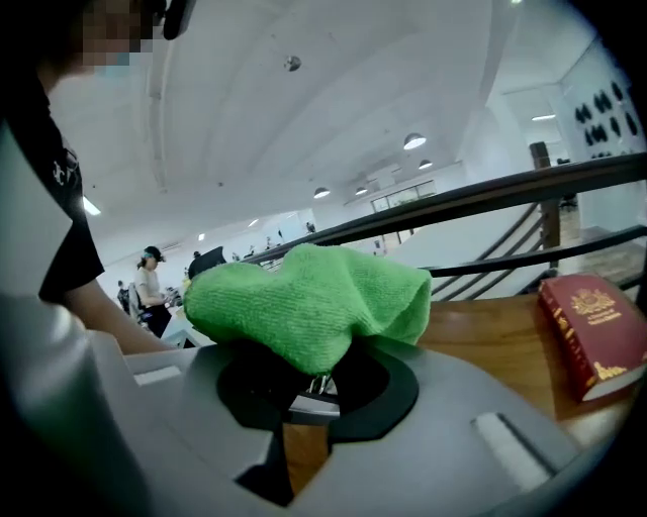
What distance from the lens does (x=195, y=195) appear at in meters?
2.867

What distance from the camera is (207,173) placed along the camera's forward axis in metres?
2.825

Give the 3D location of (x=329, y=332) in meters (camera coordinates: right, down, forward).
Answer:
(0.002, 0.038, 0.065)

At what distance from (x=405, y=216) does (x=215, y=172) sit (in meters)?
4.259

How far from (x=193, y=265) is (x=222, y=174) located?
11.500ft

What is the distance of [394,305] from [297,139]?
13.453 ft

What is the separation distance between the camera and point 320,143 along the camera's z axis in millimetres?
3451

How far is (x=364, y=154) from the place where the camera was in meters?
4.313

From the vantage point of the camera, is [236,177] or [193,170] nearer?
[193,170]

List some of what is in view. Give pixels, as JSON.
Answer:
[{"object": "green cloth", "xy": [309, 300]}]

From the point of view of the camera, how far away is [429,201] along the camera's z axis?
1.229 feet

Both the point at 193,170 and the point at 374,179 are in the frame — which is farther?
the point at 374,179

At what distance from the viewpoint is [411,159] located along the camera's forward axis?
4.369m

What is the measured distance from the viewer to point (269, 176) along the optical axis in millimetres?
4196

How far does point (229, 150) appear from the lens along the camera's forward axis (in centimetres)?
266.3

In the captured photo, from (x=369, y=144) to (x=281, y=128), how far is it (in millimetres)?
2553

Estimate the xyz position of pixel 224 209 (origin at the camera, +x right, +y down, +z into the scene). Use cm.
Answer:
(-285.2, -119.8, 378.9)

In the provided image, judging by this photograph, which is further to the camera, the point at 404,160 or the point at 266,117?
the point at 404,160
